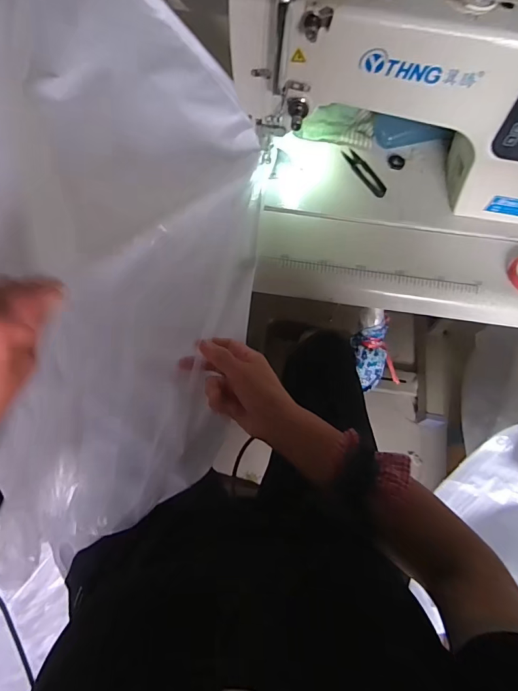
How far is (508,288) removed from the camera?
549mm

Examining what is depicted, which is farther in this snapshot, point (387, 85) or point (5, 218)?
point (387, 85)

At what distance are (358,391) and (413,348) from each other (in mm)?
738

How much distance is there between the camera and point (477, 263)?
551 millimetres

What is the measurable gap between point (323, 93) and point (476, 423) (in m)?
0.83

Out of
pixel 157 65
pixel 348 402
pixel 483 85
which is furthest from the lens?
pixel 348 402

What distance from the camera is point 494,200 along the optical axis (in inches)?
21.87

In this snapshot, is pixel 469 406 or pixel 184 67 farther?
pixel 469 406

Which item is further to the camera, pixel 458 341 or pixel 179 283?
pixel 458 341

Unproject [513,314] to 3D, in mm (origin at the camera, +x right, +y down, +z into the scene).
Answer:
(337, -41, 545)

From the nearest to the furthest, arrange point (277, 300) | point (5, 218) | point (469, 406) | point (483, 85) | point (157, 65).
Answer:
1. point (5, 218)
2. point (483, 85)
3. point (157, 65)
4. point (469, 406)
5. point (277, 300)

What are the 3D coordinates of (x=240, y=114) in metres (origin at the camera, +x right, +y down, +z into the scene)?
(-0.026, -0.327, 0.583)

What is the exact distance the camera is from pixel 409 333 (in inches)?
54.86

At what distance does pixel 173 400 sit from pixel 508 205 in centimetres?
51.2

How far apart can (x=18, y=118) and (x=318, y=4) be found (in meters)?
0.33

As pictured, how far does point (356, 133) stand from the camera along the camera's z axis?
631mm

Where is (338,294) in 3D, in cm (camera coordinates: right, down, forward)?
(10.8, -6.9, 56.0)

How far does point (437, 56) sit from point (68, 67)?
421 mm

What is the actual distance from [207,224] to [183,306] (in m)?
0.12

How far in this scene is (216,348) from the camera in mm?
468

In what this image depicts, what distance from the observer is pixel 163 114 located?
54.7 cm

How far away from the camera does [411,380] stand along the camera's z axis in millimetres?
1274

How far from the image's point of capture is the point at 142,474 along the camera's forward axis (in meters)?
0.46
